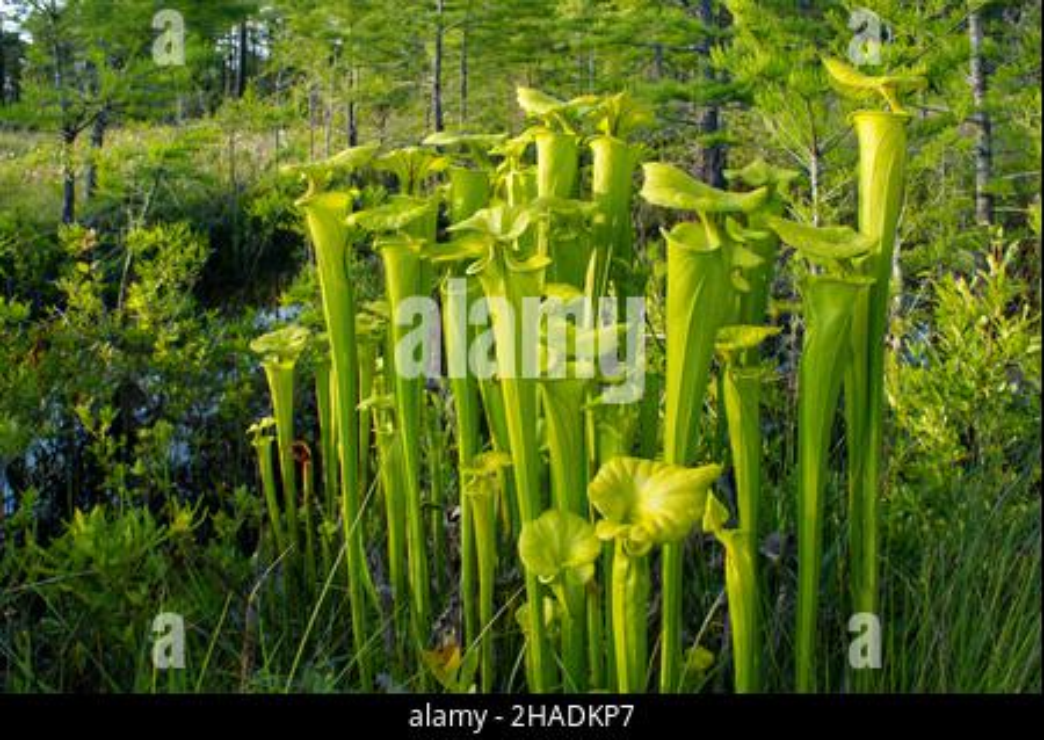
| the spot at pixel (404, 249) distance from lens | 1.75 metres |
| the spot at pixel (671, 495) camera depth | 1.45 metres |
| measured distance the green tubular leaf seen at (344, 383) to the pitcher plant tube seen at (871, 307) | 0.63 metres |
